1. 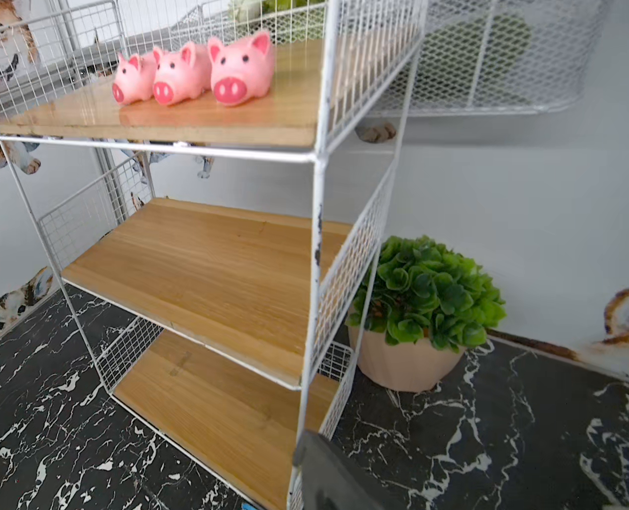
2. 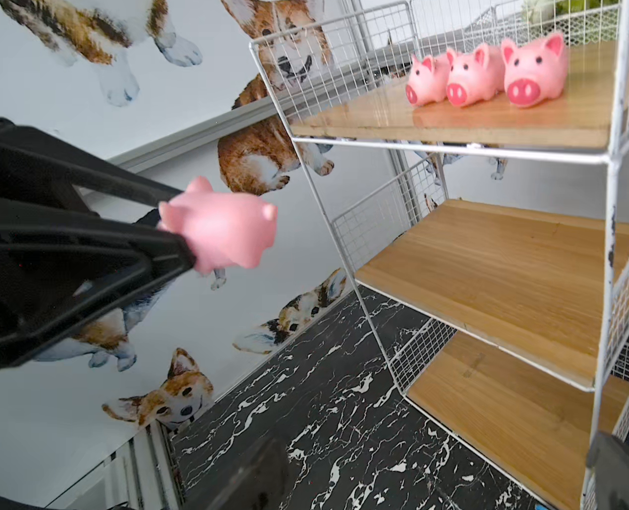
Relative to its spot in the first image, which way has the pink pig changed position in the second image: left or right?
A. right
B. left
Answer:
A
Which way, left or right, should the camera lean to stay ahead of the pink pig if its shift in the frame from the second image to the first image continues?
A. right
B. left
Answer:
B
